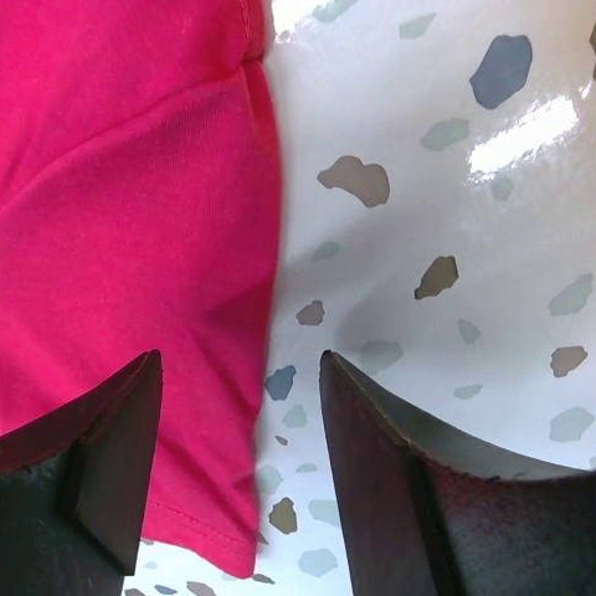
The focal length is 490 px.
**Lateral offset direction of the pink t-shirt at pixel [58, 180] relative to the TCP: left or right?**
Left, judging by the image.

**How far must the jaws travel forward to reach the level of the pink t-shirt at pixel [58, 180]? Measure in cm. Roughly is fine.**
4 cm.

